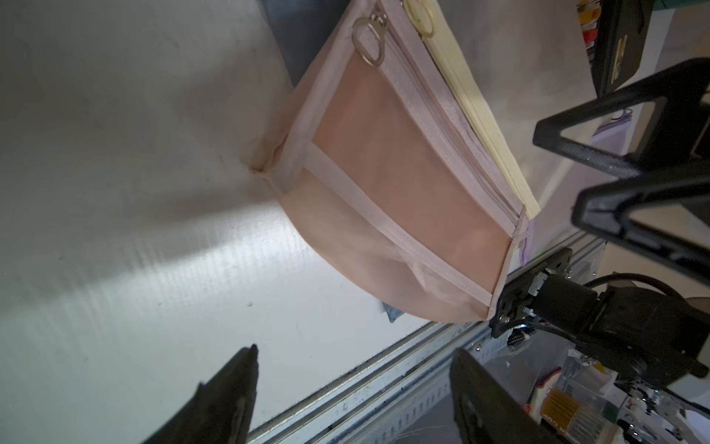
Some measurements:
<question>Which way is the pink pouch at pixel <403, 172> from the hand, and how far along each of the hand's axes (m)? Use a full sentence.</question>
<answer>The gripper-frame move from the fingertips to the pink pouch at pixel <403, 172> is 0.032 metres to the right, 0.042 metres up and 0.094 metres forward.</answer>
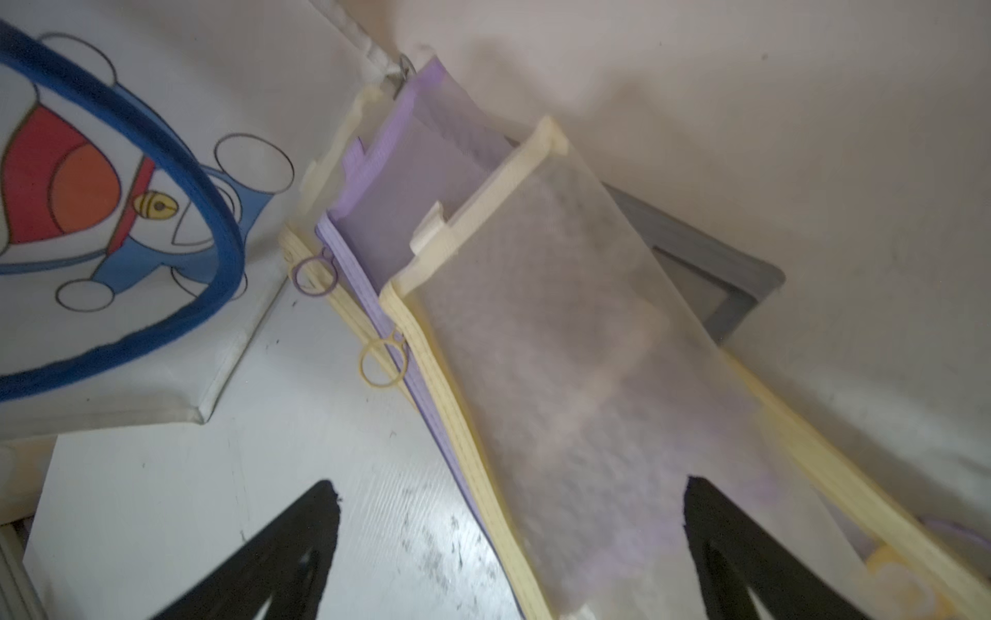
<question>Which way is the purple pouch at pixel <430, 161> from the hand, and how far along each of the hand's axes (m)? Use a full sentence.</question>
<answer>The gripper-frame move from the fingertips to the purple pouch at pixel <430, 161> is 0.040 metres to the left, 0.069 metres up and 0.132 metres forward.</answer>
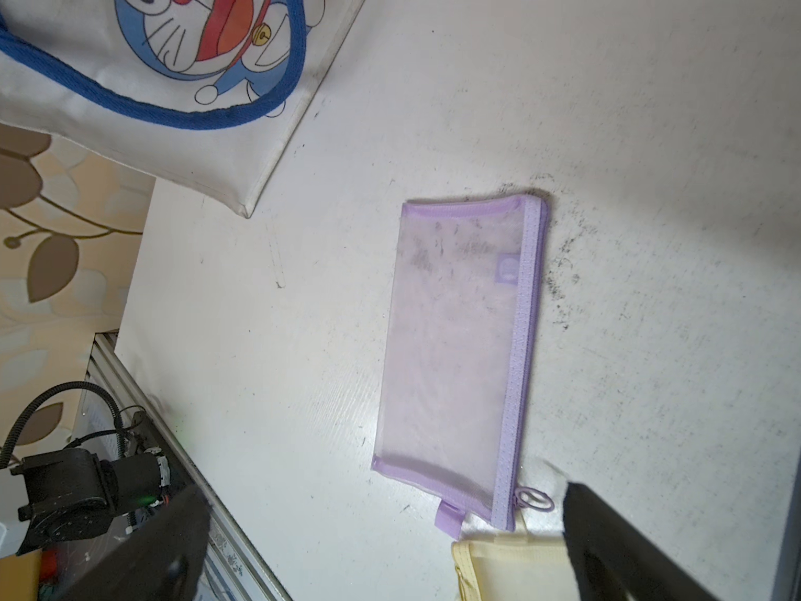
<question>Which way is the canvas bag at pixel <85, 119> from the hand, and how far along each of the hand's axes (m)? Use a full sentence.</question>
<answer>The gripper-frame move from the fingertips to the canvas bag at pixel <85, 119> is 0.235 metres to the left, 0.088 metres up and 0.246 metres forward.</answer>
